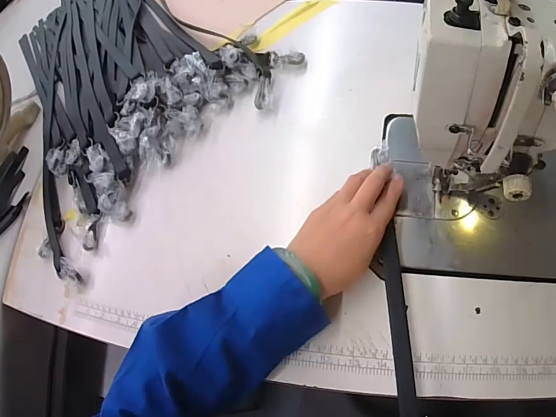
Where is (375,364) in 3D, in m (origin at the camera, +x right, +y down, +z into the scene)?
(0.080, 0.135, 0.309)

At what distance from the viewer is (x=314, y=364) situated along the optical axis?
1.060 feet

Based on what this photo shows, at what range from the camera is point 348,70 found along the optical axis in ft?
1.521

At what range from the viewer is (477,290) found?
1.023 feet

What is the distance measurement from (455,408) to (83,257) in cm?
49.4

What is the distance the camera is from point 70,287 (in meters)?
0.413

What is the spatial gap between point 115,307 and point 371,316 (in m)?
0.274

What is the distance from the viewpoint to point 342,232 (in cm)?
31.3

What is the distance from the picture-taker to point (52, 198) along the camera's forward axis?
471 mm

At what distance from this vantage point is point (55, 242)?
43.6cm

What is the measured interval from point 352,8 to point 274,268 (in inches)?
16.09

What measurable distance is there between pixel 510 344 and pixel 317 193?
24.4 cm

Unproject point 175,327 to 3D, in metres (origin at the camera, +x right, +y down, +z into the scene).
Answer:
(-0.084, 0.089, 0.287)

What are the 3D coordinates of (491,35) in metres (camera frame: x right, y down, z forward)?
(0.105, -0.094, 0.165)

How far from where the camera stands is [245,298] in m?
0.301

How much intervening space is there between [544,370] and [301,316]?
0.741ft

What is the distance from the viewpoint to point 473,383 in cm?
27.8
